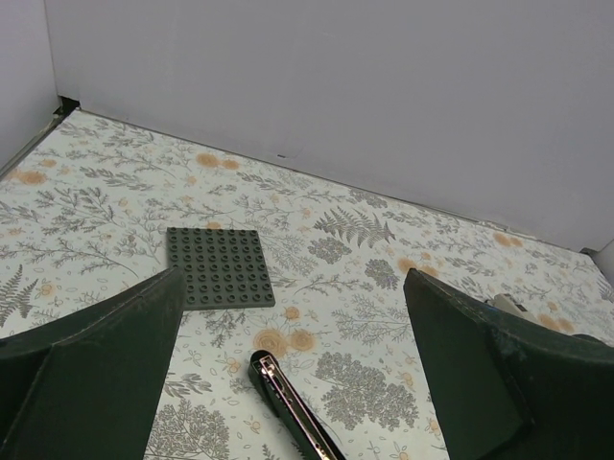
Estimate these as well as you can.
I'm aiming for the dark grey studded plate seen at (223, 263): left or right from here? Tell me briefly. Left, that's it.
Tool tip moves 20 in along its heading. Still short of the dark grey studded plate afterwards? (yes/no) no
